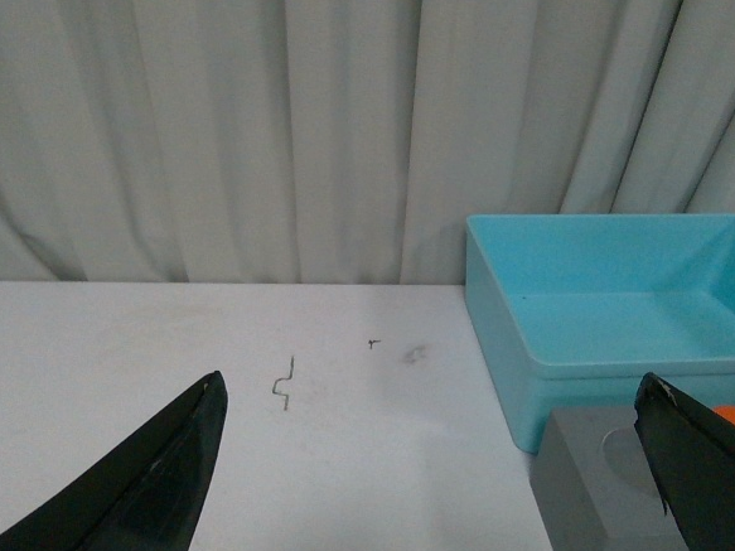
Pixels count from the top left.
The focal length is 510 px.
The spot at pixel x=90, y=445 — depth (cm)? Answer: Somewhere near 40.4cm.
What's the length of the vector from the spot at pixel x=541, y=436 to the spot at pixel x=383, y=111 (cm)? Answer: Estimated: 31.7cm.
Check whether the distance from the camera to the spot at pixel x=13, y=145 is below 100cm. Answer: yes
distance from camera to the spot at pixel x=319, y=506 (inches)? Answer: Looks like 14.1in.
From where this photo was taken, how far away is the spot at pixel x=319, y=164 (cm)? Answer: That's 50.2cm.
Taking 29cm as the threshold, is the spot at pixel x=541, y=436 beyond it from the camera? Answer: yes
